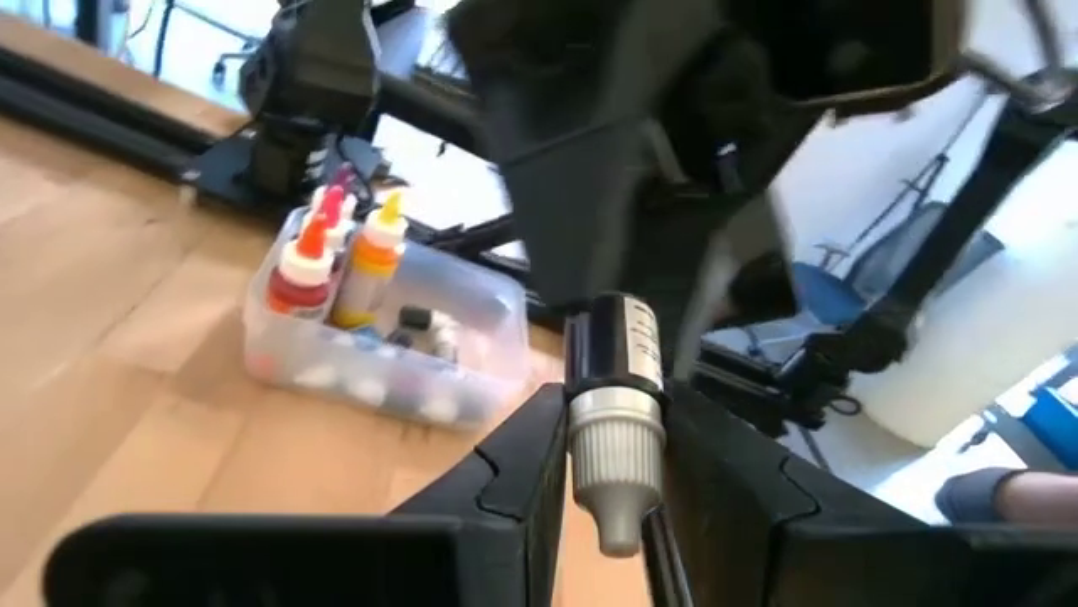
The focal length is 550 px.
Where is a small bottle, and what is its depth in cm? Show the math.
Location: (297, 289)
Edges: (295, 315), (304, 229)
Size in pixels = √((304 − 295)² + (315 − 229)²) = 86 px
Real size ≈ 5.0 cm
Depth = focal length × real size ÷ size in pixels = 550 × 5.0 ÷ 86 = 32.0 cm
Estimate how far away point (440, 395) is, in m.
0.368
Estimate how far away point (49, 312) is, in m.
0.316
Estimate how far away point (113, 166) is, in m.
0.427
